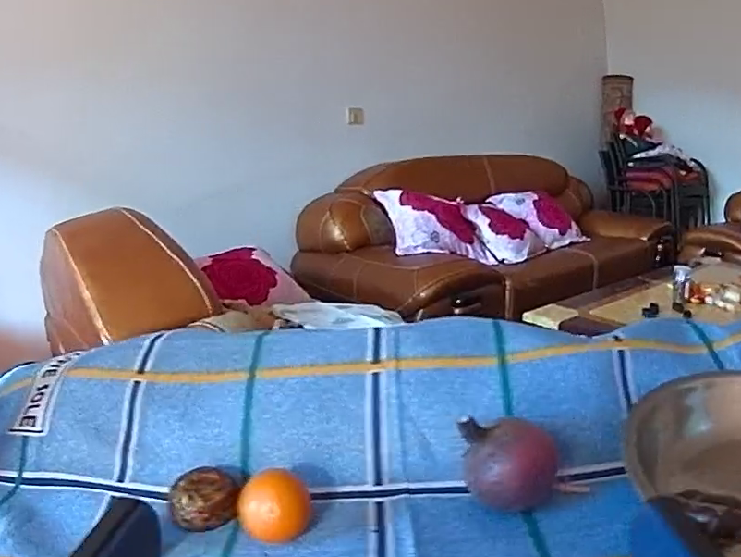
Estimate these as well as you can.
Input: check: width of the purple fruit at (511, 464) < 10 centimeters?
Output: Yep.
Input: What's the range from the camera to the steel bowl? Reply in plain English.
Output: The steel bowl sits 31.2 centimeters from the camera.
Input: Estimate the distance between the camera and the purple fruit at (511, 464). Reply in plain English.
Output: Measured from the camera, the purple fruit at (511, 464) is 27.0 centimeters away.
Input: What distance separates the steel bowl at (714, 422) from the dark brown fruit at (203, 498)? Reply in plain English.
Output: The direct distance between the steel bowl and the dark brown fruit at (203, 498) works out to 30.5 centimeters.
